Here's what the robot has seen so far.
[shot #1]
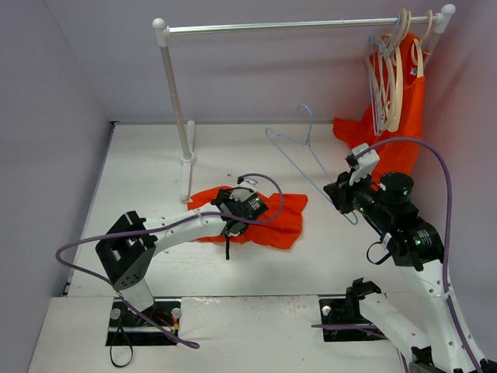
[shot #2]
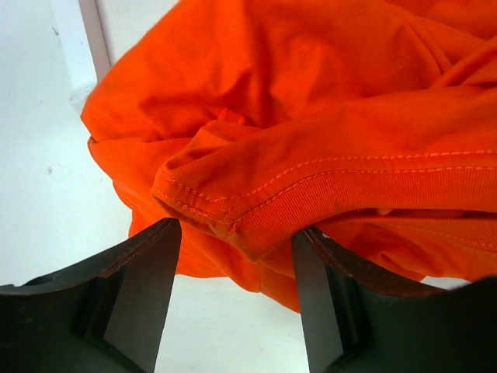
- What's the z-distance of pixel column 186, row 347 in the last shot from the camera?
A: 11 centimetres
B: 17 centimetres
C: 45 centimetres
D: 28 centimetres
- D
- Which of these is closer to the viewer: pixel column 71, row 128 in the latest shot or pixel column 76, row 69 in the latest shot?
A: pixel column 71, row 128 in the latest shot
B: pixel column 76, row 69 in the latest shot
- B
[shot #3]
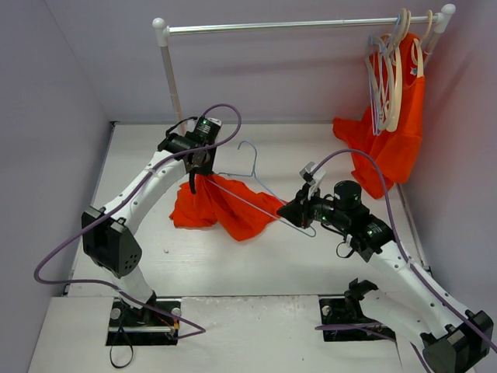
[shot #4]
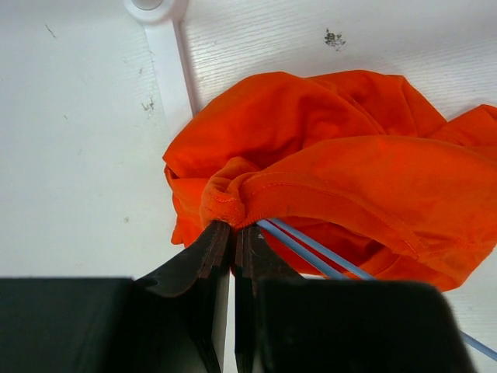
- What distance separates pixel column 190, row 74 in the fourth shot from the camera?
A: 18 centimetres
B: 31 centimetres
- B
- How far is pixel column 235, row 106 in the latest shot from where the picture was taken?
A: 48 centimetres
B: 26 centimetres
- B
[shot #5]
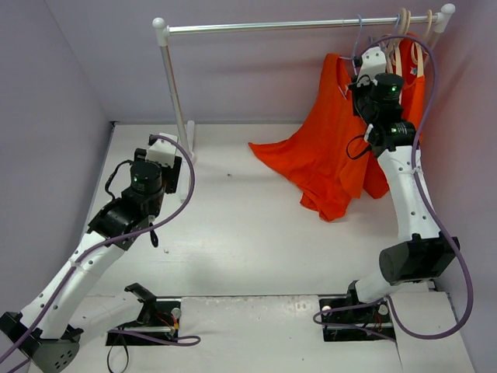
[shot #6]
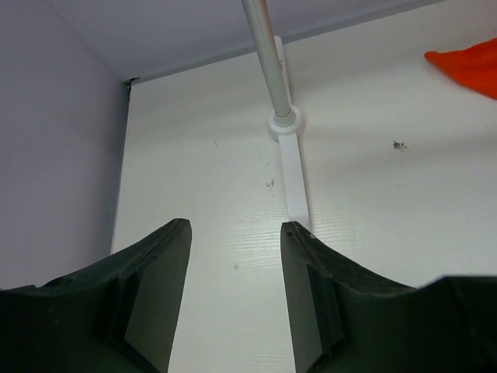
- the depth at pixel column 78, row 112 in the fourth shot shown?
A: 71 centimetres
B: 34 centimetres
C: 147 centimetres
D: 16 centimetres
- B
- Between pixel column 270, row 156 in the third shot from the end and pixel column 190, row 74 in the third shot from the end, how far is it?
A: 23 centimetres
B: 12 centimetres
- B
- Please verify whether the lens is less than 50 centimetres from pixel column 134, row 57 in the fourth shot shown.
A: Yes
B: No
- A
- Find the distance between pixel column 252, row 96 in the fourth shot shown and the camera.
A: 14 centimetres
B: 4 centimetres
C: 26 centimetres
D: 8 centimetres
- C
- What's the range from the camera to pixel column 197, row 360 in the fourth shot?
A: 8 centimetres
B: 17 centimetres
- A
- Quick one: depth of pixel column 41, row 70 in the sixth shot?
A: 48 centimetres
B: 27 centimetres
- A
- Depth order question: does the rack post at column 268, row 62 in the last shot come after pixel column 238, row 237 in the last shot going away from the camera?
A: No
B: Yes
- A
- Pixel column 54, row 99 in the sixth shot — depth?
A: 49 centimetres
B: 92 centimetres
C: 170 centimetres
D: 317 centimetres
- A
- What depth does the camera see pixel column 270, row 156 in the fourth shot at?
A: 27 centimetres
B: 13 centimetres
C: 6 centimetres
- A
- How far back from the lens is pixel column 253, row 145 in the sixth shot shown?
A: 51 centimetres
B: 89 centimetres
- A
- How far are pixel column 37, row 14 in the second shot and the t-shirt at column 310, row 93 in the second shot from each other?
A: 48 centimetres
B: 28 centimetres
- B
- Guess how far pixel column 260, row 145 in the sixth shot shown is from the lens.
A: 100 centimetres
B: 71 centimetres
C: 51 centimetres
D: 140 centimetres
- C
